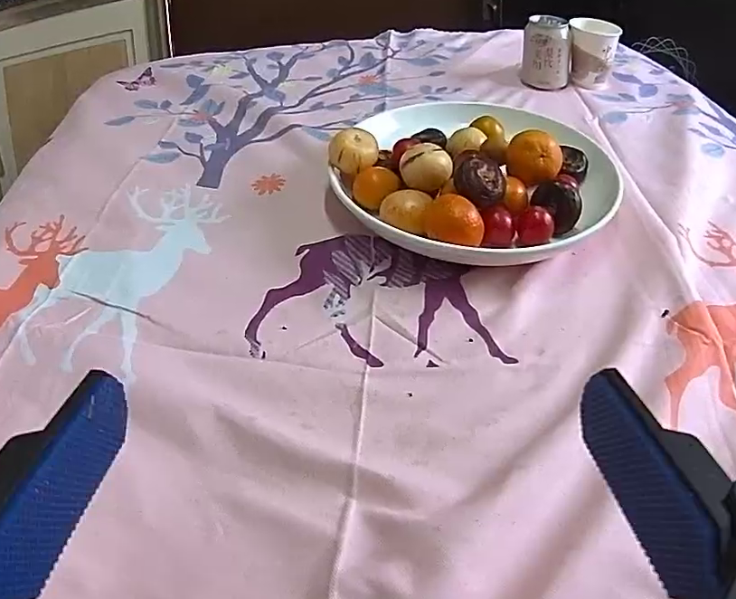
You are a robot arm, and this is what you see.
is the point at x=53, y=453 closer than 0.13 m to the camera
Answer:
yep
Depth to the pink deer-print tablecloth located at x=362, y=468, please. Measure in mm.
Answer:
roughly 289 mm
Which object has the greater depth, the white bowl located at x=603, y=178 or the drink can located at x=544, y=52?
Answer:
the drink can
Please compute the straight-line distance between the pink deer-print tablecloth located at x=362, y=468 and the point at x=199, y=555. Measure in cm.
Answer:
roughly 9.7 cm
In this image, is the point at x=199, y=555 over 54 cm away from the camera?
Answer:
nope
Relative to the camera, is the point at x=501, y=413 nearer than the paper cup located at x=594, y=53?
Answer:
yep
